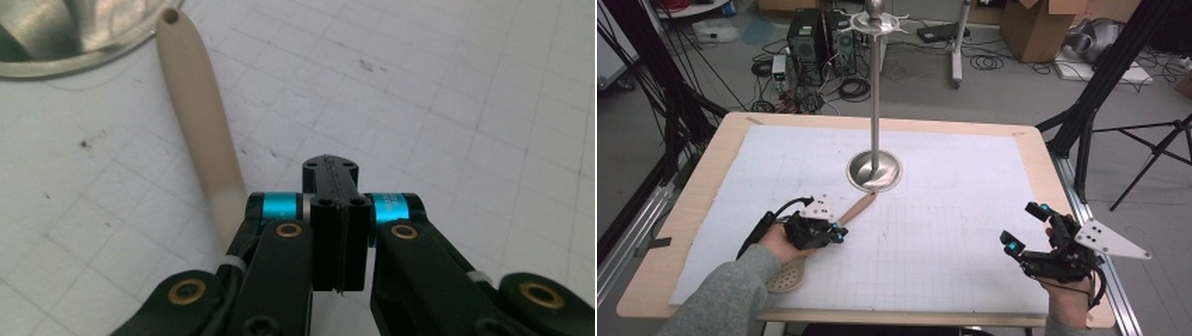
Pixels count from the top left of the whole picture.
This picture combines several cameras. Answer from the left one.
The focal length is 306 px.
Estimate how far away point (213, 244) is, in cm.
12.2
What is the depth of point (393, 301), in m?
0.065
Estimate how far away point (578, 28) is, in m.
0.182
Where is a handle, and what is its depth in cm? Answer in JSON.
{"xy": [200, 120], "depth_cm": 13.5}
